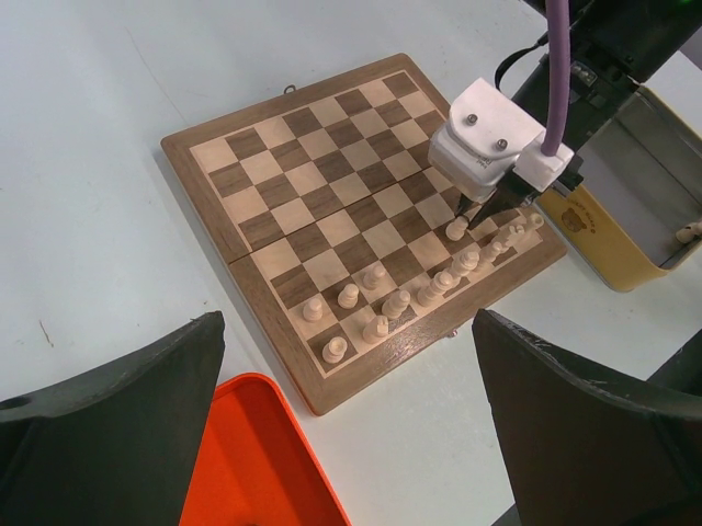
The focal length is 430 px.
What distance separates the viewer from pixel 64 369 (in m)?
0.33

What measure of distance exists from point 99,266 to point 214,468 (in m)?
0.19

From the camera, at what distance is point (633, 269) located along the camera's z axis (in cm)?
40.7

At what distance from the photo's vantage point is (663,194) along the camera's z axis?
0.49m

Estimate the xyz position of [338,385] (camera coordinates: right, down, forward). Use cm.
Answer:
(-1.3, 9.2, 33.2)

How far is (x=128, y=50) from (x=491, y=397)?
0.51 metres

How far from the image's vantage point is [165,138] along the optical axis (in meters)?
0.39

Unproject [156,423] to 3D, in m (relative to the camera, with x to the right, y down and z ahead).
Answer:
(-0.046, 0.037, 0.099)

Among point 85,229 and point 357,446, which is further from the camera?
point 85,229

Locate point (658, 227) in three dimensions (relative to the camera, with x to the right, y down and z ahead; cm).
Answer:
(34.0, -4.3, 47.5)

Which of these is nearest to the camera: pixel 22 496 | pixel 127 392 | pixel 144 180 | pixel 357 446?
pixel 22 496

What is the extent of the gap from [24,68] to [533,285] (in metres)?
0.55

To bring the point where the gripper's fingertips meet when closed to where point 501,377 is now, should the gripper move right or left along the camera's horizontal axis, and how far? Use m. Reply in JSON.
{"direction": "right", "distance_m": 0.045}

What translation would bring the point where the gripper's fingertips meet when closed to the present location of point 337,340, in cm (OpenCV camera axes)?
(-1.1, 3.6, 16.4)

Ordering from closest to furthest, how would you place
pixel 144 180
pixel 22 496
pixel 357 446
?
1. pixel 22 496
2. pixel 357 446
3. pixel 144 180

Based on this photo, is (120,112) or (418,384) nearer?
(418,384)

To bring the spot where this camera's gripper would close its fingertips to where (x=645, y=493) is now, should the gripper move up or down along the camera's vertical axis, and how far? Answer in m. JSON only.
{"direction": "down", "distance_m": 0.017}

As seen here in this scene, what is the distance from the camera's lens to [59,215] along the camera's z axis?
14.65 inches

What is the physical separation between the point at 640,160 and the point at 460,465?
0.42m

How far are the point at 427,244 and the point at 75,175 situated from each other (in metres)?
0.33

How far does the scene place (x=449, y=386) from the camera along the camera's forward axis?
0.37 m

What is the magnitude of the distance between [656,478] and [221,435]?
1.042 ft

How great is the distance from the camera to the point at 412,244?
0.39m

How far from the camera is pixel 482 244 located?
403mm

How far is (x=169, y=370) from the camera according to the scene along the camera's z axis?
0.347 ft

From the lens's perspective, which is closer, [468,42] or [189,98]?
[189,98]

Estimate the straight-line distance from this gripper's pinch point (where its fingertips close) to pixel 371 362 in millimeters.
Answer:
204
